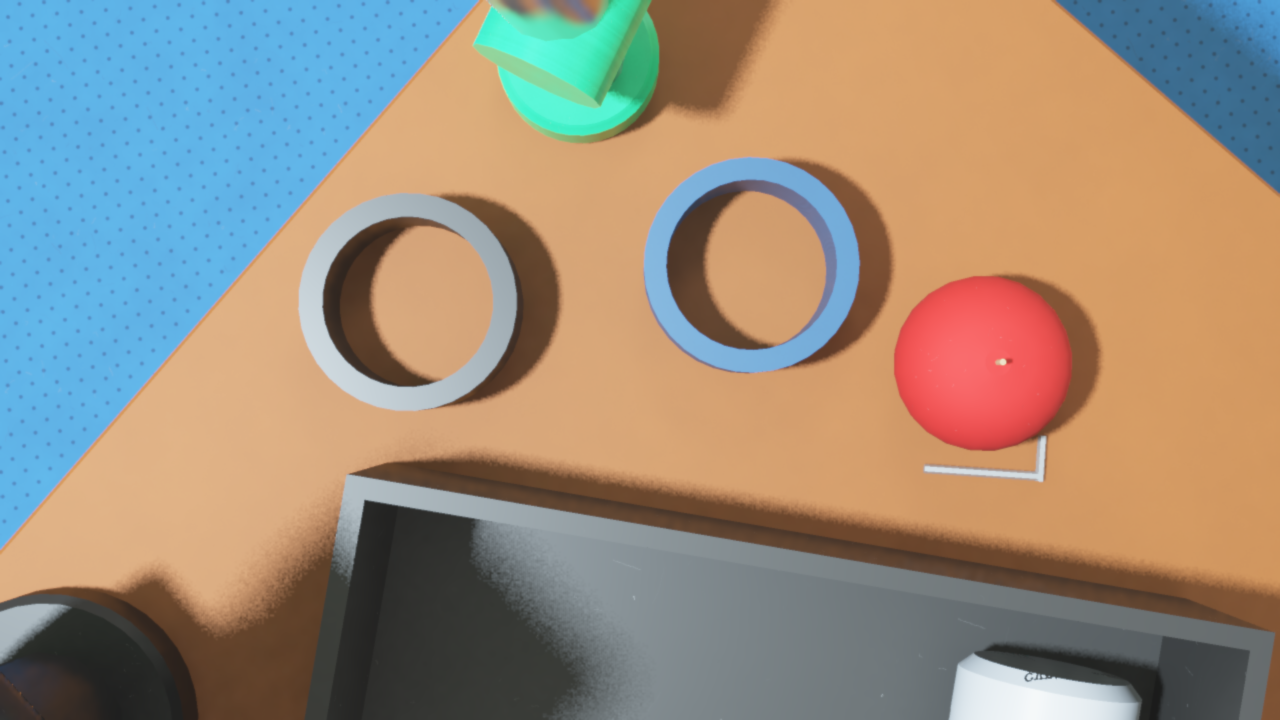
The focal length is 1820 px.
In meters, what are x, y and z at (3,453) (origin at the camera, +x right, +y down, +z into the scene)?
(-0.576, 0.085, 1.648)

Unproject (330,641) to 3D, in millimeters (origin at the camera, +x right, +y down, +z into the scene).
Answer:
(-125, 113, 734)

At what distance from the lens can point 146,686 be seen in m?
0.82

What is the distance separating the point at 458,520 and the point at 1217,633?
0.34 metres

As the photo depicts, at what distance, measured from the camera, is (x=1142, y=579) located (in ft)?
2.80

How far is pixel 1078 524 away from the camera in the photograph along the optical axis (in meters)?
0.85

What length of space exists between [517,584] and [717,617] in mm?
95

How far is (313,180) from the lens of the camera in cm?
165.2

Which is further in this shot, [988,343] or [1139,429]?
[1139,429]

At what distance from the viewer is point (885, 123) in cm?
85.8

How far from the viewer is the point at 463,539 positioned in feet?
2.79

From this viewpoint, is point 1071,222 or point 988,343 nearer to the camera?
point 988,343

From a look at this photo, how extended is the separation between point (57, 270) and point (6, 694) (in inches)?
40.31

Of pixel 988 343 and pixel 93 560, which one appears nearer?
pixel 988 343

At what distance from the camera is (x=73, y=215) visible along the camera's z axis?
5.417ft

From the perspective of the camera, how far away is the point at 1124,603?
2.472 ft

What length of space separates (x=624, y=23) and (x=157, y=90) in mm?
1042

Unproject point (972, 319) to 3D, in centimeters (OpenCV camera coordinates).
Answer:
(14.4, -1.8, 78.8)

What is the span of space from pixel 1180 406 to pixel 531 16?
37.8cm

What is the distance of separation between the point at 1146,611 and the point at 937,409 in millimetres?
125

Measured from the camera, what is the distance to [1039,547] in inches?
33.64
